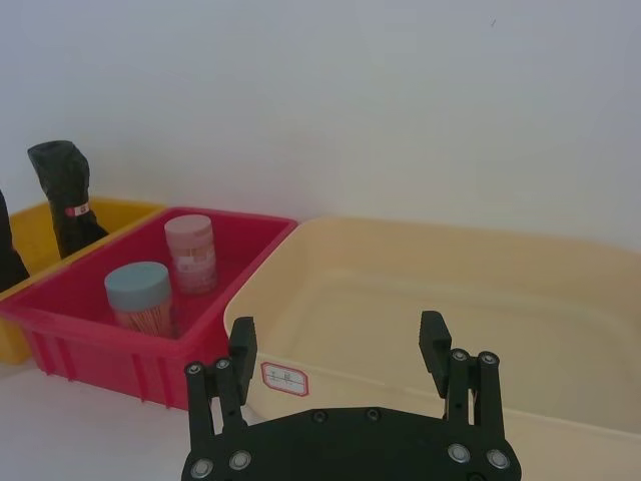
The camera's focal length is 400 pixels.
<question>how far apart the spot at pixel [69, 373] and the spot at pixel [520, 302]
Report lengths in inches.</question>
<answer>17.2 in</answer>
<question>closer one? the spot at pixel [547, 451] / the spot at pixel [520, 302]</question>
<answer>the spot at pixel [547, 451]</answer>
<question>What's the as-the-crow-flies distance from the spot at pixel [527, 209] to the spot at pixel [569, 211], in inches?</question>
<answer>1.6 in</answer>
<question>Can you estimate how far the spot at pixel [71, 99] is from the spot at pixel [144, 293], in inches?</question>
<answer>13.4 in</answer>
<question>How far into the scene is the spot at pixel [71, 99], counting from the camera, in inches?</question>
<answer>19.5 in</answer>
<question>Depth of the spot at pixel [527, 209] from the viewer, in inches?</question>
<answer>16.1 in</answer>
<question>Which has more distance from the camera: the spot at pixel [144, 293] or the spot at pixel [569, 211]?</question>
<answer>the spot at pixel [569, 211]</answer>
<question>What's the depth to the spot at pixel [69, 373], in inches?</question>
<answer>12.8 in</answer>
